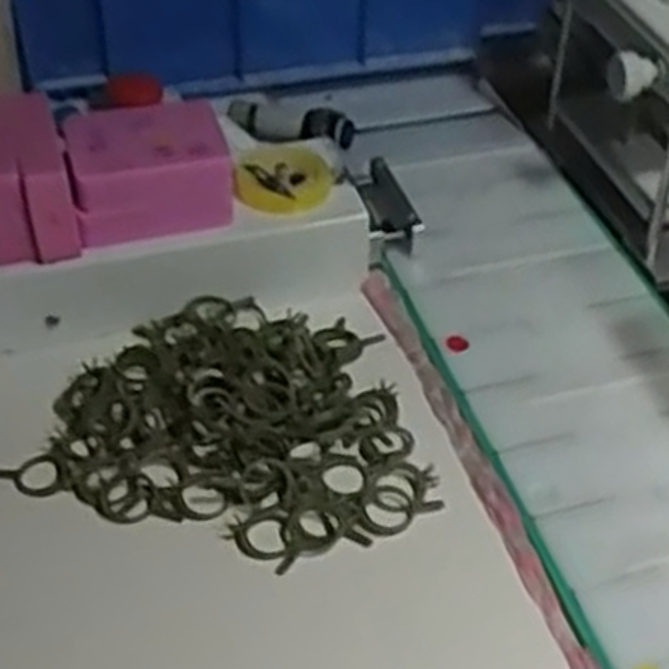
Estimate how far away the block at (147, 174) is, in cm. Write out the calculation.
Endpoints: (71, 183), (231, 157)
Actual size ≈ 7.3 cm
Size in pixels = √((231 − 71)² + (183 − 157)²) = 162 px
Focal length ≈ 1170 px
Depth = focal length × actual size / size in pixels = 1170 × 7.3 / 162 = 52.7 cm
